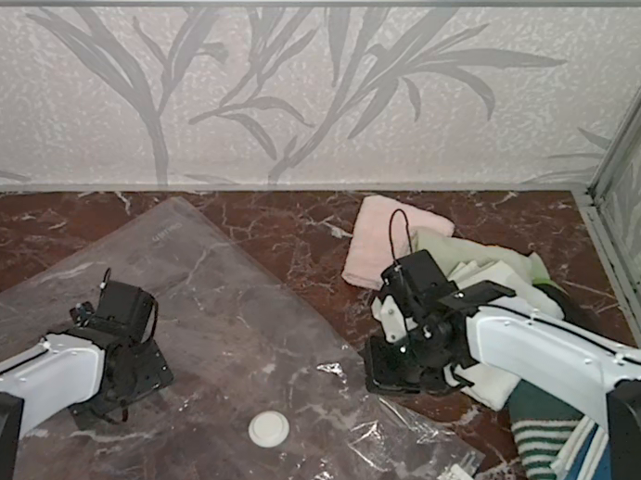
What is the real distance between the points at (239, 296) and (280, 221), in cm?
17.7
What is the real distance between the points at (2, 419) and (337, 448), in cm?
55.2
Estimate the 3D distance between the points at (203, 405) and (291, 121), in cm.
50.4
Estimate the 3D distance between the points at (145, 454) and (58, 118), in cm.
58.1
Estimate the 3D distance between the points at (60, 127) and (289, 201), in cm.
41.8
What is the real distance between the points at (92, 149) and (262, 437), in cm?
60.0
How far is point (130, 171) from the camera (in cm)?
124.9
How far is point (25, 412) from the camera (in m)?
0.509
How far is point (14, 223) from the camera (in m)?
1.193
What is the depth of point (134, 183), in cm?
126.9
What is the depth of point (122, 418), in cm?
83.5
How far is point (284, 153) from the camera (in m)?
1.218
